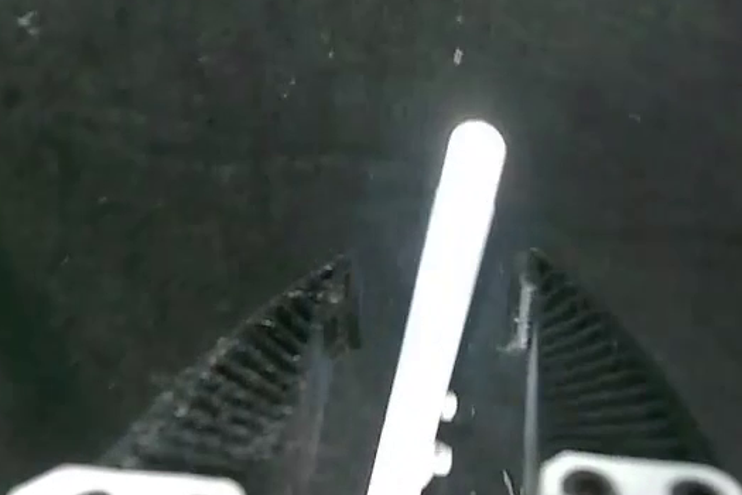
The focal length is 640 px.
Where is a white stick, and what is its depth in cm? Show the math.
Location: (474, 159)
Endpoints: (405, 327), (460, 341)
Span in pixels = sqrt((460 - 405)**2 + (341 - 327)**2) = 57 px
True span ~ 1.3 cm
Depth = focal length * true span / span in pixels = 640 * 1.3 / 57 = 14.6 cm
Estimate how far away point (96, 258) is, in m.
0.146
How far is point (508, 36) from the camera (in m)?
0.132
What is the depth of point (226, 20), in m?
0.132
